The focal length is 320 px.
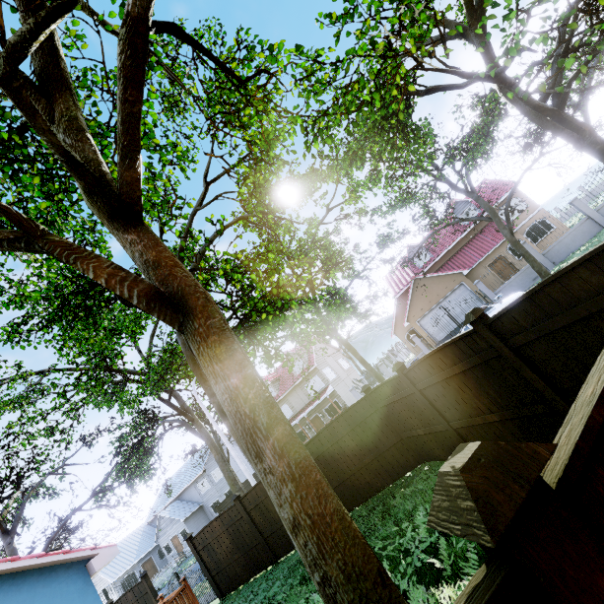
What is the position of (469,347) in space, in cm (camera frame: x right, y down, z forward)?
(278, 75, 519)

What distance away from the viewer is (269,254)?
7.03 metres

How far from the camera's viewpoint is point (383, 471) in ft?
30.5

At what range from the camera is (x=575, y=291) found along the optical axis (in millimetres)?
3480

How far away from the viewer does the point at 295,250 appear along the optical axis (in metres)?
25.7

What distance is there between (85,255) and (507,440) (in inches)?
279

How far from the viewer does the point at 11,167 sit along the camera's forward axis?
539 cm

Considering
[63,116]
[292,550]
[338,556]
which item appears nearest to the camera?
[338,556]

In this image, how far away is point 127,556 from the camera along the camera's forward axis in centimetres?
4018

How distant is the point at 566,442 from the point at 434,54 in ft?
23.1

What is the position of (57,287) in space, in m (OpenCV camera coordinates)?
(-7.62, -0.46, 9.94)

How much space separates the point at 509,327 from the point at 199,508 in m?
48.1

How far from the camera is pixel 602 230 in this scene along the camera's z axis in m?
18.8

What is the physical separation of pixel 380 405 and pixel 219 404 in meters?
5.14

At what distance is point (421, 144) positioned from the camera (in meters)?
10.3

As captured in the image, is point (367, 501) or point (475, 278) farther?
point (475, 278)

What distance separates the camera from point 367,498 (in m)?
9.54

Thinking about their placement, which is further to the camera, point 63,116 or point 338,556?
point 63,116

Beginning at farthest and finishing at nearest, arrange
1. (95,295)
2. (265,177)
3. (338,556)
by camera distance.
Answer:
(95,295) → (265,177) → (338,556)

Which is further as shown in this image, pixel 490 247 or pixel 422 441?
pixel 490 247

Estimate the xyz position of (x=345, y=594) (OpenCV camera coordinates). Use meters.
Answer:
(0.31, 2.09, 2.25)

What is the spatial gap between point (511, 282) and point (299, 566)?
20876 millimetres

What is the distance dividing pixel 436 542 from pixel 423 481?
249cm
